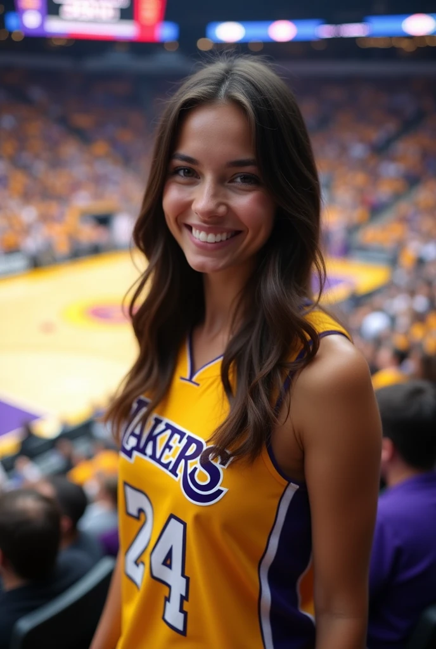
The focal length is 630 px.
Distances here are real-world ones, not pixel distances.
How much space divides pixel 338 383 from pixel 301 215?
1.03 feet

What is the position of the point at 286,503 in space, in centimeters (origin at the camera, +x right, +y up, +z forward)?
(12, -30, 106)

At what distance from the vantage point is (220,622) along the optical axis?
110 cm

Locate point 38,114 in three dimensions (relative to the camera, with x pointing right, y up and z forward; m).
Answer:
(-5.08, 5.96, 17.91)

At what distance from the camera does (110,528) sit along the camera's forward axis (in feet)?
9.80

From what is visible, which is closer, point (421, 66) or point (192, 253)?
point (192, 253)

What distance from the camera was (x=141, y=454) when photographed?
1237 millimetres

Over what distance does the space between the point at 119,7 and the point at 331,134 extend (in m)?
7.42

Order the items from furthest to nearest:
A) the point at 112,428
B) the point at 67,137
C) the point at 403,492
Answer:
the point at 67,137, the point at 403,492, the point at 112,428

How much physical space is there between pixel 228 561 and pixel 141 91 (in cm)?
2104

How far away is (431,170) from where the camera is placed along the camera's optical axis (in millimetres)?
16281

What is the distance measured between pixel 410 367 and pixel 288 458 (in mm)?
4459

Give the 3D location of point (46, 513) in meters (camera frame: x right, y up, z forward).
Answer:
(-0.51, -0.57, 1.89)

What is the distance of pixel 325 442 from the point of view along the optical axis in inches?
38.9

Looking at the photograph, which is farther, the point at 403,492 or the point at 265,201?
the point at 403,492

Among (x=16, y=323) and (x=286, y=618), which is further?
(x=16, y=323)

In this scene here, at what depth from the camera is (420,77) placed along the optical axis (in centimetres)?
1742

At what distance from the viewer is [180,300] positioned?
141 centimetres

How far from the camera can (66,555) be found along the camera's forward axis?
2.13 meters

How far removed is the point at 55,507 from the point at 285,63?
18519mm

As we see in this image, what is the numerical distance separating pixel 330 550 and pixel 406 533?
59 cm

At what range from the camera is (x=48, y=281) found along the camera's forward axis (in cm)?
1229

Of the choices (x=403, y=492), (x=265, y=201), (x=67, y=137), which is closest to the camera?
(x=265, y=201)
